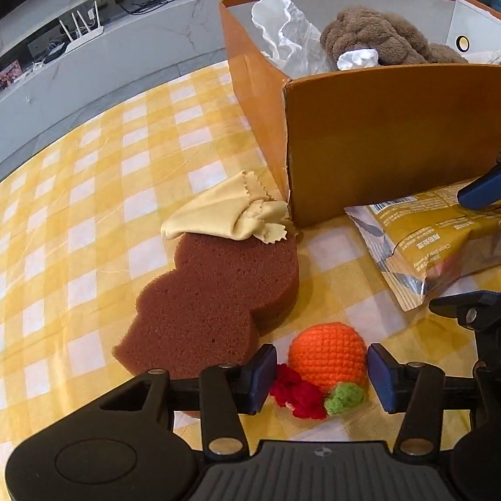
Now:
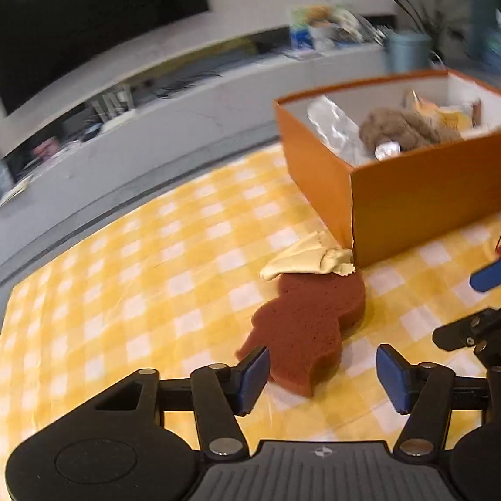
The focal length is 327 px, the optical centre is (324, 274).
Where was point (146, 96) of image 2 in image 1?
[117, 13]
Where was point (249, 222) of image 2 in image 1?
[172, 153]
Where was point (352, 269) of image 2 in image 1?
[282, 234]
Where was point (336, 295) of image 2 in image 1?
[252, 274]
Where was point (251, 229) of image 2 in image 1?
[172, 163]
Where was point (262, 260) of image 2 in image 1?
[174, 207]
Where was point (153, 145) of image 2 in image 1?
[118, 63]
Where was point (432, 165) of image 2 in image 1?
[424, 91]
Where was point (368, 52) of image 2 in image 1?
out of view
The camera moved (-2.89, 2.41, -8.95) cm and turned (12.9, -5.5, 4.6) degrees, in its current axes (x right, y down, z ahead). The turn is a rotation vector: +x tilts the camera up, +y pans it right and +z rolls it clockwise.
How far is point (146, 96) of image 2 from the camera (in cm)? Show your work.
In image 1: (117, 13)
Lens distortion: too large to triangulate
Depth ≈ 133.7 cm
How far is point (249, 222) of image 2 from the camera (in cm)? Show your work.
In image 1: (172, 153)
Lens distortion: too large to triangulate
Depth ≈ 37.6 cm
